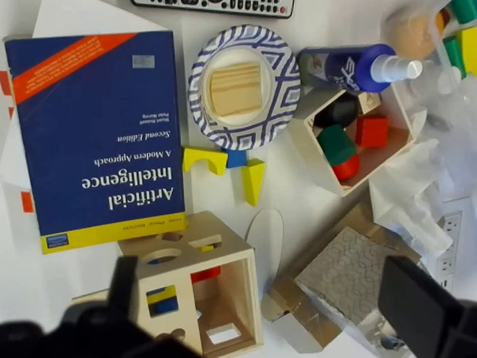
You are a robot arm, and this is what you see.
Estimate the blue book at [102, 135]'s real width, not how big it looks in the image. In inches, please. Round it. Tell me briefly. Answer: The blue book at [102, 135] is approximately 7 inches in width.
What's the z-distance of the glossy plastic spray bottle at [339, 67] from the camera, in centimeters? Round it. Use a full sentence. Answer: The range from the camera to the glossy plastic spray bottle at [339, 67] is 52 centimeters.
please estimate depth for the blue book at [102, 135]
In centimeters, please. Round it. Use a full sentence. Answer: Measured from the camera, the blue book at [102, 135] is 52 centimeters away.
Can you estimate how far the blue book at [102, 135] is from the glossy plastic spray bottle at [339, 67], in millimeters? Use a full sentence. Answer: A straight line from the glossy plastic spray bottle at [339, 67] to the blue book at [102, 135] would be 284 millimeters long.
